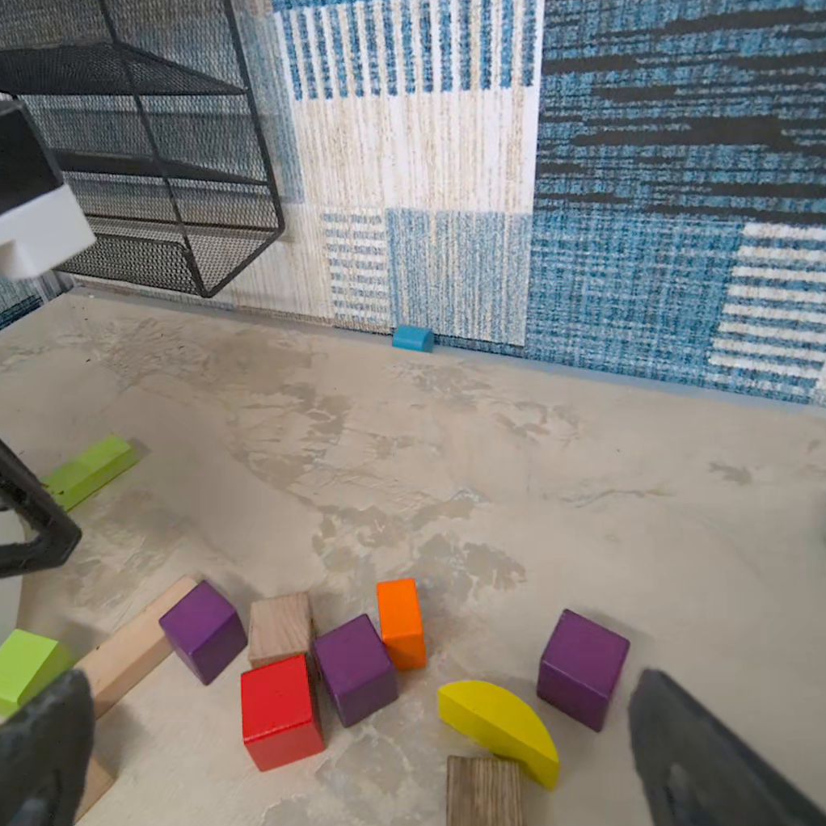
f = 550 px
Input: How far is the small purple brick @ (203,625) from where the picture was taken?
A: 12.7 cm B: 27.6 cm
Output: B
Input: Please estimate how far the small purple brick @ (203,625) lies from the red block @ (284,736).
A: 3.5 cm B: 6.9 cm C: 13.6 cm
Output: B
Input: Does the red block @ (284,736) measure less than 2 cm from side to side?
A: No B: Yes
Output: A
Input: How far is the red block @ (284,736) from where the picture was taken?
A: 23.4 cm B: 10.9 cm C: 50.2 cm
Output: A
